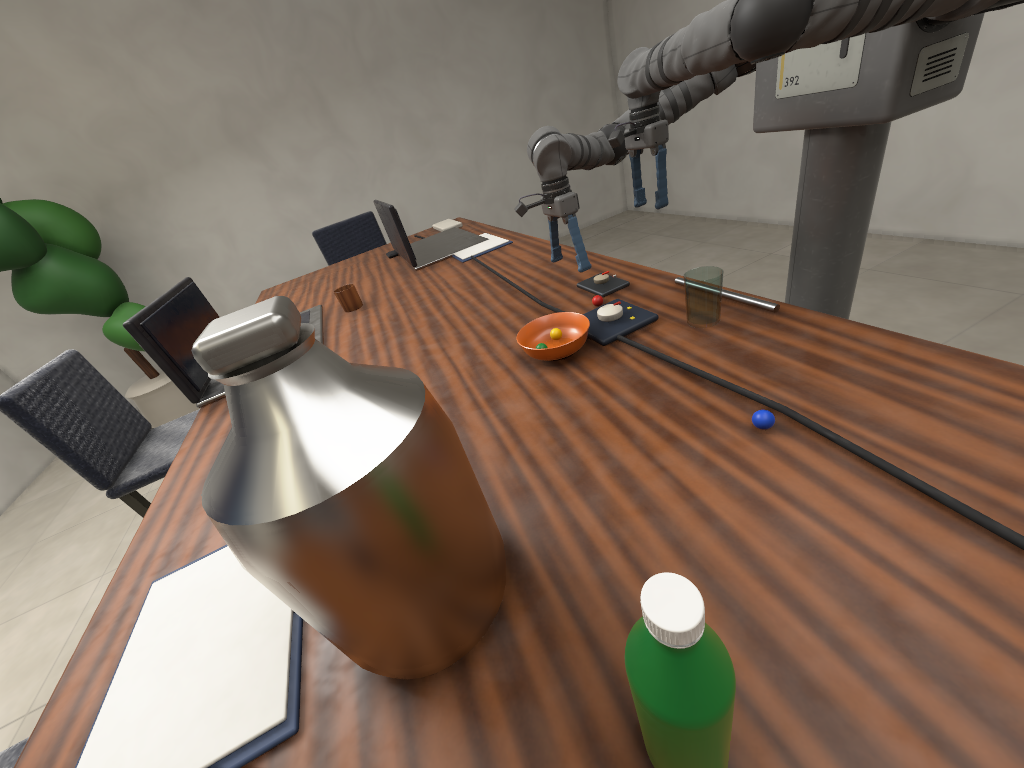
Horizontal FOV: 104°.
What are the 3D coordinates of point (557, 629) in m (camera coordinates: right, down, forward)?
(0.051, 0.273, 0.442)

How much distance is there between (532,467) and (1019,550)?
53.3 cm

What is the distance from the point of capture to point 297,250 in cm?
351.2

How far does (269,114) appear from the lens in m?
3.065

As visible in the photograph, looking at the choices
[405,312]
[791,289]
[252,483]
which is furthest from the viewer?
[405,312]

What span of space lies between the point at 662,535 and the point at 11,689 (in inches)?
96.91

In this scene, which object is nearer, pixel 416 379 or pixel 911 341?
pixel 416 379

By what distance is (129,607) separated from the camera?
0.638 meters

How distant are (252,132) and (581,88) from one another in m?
2.953

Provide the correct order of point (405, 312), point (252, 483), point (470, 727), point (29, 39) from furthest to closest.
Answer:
point (29, 39) → point (405, 312) → point (470, 727) → point (252, 483)

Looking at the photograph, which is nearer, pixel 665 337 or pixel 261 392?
pixel 261 392

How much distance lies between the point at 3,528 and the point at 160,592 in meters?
3.234

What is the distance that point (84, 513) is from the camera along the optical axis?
2359mm

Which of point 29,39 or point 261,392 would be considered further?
point 29,39

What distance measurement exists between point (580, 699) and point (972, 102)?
321.9cm

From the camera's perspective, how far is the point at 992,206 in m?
2.068

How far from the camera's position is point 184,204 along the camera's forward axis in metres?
3.088

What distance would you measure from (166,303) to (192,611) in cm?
112.8

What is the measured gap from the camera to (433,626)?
1.281 feet

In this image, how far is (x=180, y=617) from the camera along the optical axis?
22.71 inches

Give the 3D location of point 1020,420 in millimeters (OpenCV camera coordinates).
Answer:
(635, 46, 497)

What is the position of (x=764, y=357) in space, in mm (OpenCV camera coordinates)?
(458, -48, 723)

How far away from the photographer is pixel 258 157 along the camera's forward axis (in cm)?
314.5
